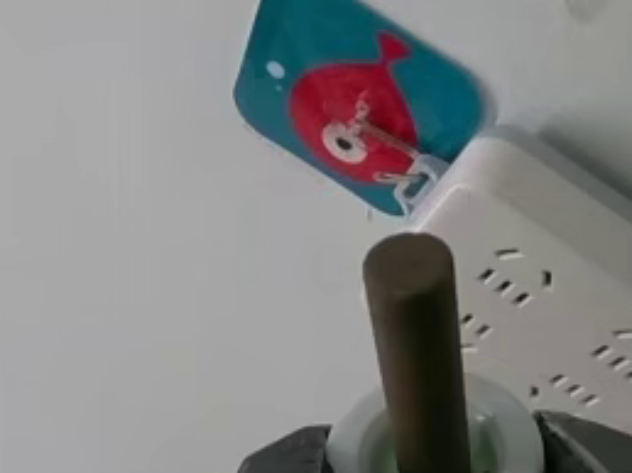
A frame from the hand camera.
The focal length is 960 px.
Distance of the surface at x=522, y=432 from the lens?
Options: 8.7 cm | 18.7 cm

8.7 cm

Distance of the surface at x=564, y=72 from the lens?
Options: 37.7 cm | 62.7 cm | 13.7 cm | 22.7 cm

22.7 cm

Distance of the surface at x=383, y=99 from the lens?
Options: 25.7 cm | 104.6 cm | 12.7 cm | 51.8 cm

25.7 cm

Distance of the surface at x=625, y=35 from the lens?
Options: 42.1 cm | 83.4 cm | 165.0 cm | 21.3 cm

21.3 cm

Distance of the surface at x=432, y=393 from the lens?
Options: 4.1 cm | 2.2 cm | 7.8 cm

7.8 cm

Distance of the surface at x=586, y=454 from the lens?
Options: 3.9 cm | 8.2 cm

8.2 cm

